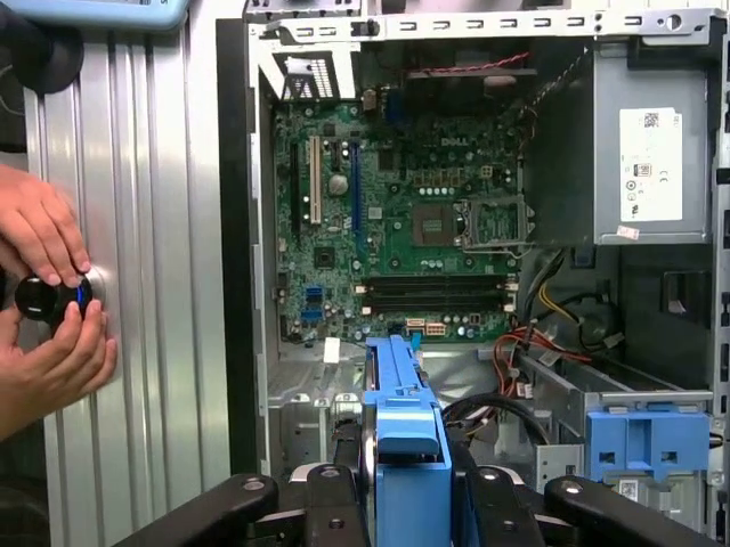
[INFO] closer one (the point at [714, 283], the point at [163, 177]): the point at [714, 283]
[INFO] closer one (the point at [188, 295], the point at [729, 202]): the point at [729, 202]
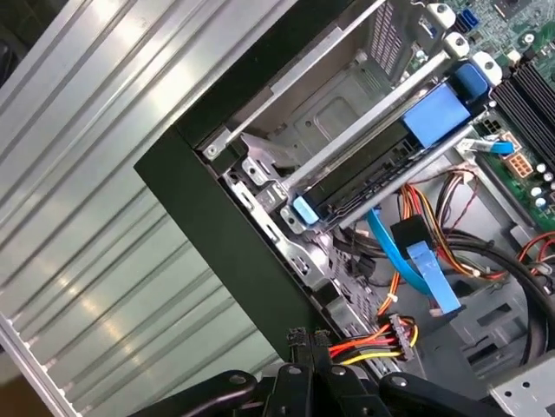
[INFO] closer one (the point at [255, 252], the point at [390, 270]): the point at [255, 252]
[INFO] closer one (the point at [231, 401], the point at [277, 323]): the point at [231, 401]
